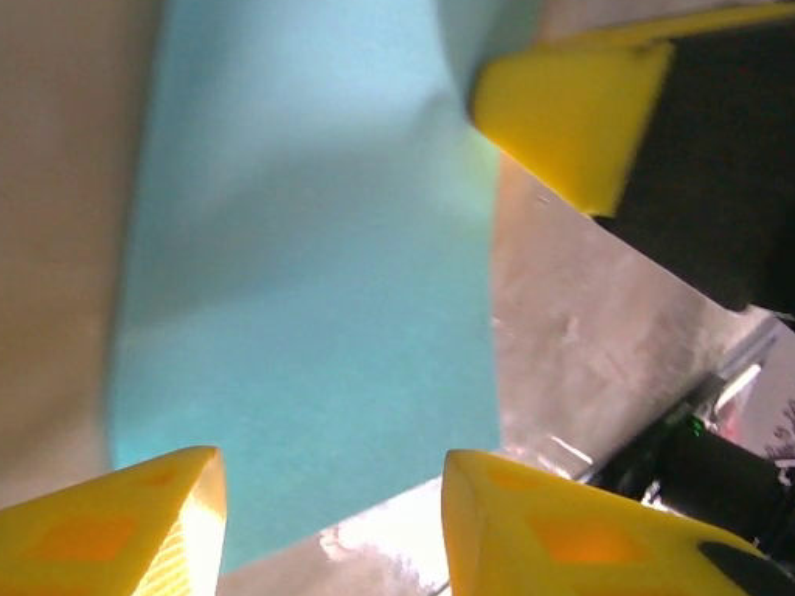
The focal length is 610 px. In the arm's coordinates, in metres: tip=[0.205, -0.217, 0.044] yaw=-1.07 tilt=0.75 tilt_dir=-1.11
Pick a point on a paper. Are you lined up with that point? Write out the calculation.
Paper: at (308, 264)
Spot straight below the gripper: (209, 373)
Offset right in the image ~ 0.024 m
Offset up in the image ~ 0.015 m
Image right, in the arm's axes = (cos(yaw), sin(yaw)) = (cos(-1.07), sin(-1.07)) = (0.480, -0.877)
Image up, in the arm's axes = (-sin(yaw), cos(yaw)) = (0.877, 0.480)
Move = offset right * image right + offset up * image up = 0.024 * (0.480, -0.877) + 0.015 * (0.877, 0.480) = (0.025, -0.014) m
Goal = tip + move = (0.205, -0.217) + (0.025, -0.014) = (0.230, -0.231) m
Distance to move = sqrt(0.025**2 + (-0.014)**2) = 0.029 m
Lined up (within 0.02 m)? 0.029 >= 0.02, so no
